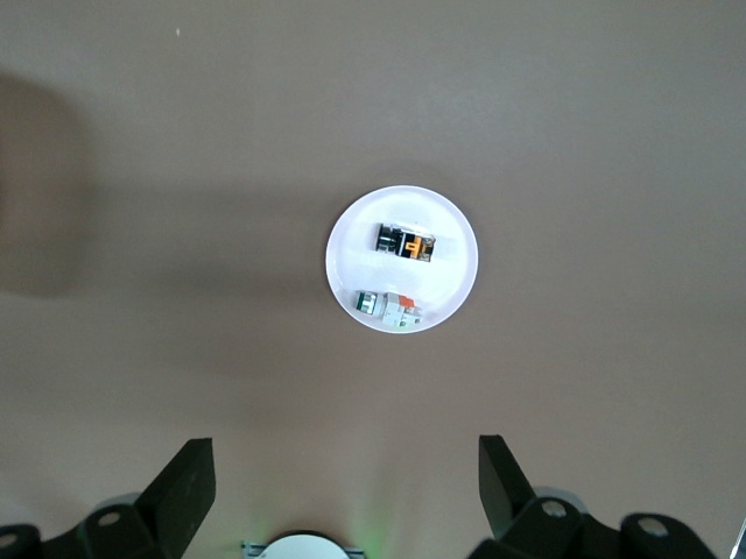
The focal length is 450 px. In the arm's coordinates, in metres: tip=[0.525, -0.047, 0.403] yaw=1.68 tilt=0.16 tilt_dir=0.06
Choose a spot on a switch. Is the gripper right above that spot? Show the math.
Switch: at (407, 243)
Spot straight below the gripper: (366, 240)
Error right in the image ≈ 0.049 m
Error up in the image ≈ -0.001 m
Image right, in the arm's axes = (cos(yaw), sin(yaw)) = (cos(1.68), sin(1.68)) = (-0.109, 0.994)
Image up, in the arm's axes = (-sin(yaw), cos(yaw)) = (-0.994, -0.109)
Move = error right · image right + error up · image up = 0.049 · (-0.109, 0.994) + (-0.001) · (-0.994, -0.109) = (-0.004, 0.049) m
Goal = tip + move = (0.525, -0.047) + (-0.004, 0.049) = (0.521, 0.002) m
Distance to move = √((-0.004)² + 0.049²) = 0.049 m
Lined up (within 0.02 m)? 0.049 ≥ 0.02, so no
